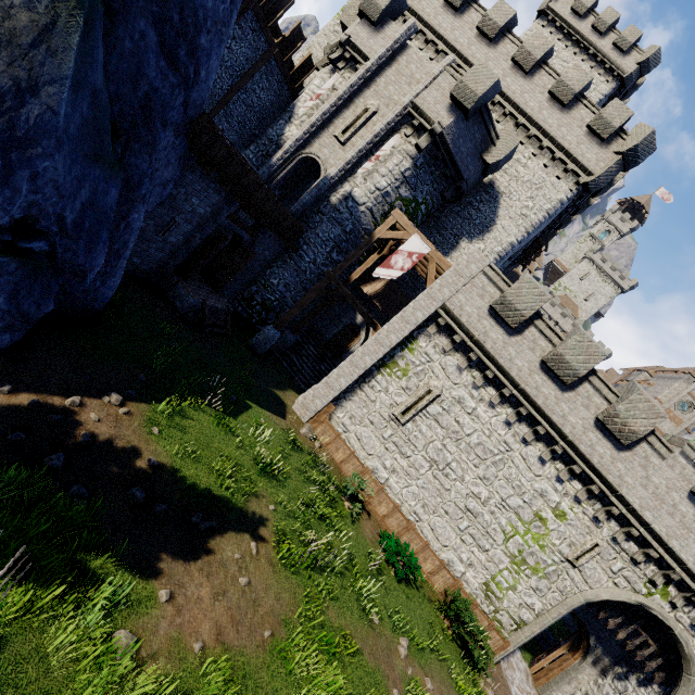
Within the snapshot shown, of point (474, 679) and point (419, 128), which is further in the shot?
point (419, 128)

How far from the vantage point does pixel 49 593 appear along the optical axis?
4789 millimetres

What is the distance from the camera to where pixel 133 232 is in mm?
9469

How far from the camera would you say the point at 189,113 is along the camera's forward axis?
9406mm

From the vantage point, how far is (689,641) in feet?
43.6

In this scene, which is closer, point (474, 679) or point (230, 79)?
point (474, 679)

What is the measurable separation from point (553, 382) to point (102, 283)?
15.9 meters

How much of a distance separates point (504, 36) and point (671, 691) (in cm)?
3318

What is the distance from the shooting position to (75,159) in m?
6.05

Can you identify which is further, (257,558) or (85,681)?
(257,558)

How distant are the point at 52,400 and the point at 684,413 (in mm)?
67182

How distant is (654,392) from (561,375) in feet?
170

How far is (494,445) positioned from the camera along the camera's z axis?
14906 millimetres

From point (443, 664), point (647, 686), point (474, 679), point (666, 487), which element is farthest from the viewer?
point (647, 686)

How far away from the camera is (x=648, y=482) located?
13.3 m

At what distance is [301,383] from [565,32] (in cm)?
3994

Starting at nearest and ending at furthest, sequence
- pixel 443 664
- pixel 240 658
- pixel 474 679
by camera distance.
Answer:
pixel 240 658 < pixel 443 664 < pixel 474 679

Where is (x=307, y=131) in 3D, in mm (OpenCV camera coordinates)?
(-2123, -11544, 18609)

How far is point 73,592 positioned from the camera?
502 cm

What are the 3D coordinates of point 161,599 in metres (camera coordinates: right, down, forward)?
(-3.15, 4.27, 5.87)

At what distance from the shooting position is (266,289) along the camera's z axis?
19328 mm

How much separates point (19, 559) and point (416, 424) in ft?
43.2

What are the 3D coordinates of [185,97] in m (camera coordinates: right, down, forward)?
(-4.12, -6.35, 8.82)
